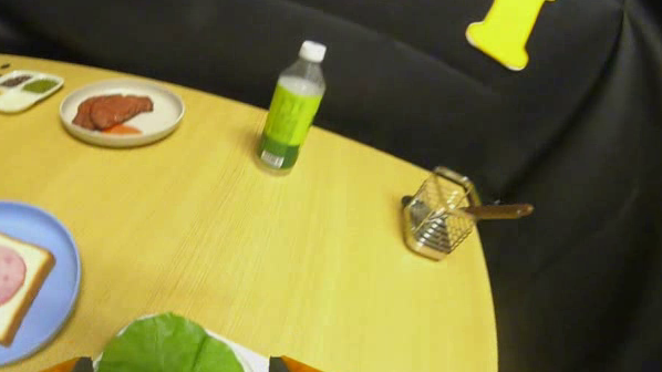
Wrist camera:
please estimate depth for point [107, 361]
Answer in inches. Leave out the unit.
=> 8
Please tell me the depth of the green bottle @ [292, 109] as seen from the camera. Answer in inches. Leave out the unit.
=> 18
Find the depth of the wooden table @ [204, 233]. Answer in inches. Leave out the unit.
=> 16
Camera-to-point [409, 96] range in inches? Leave out the unit.
=> 28
Need depth of point [213, 219] from the camera. Answer in inches. Leave out the unit.
=> 16
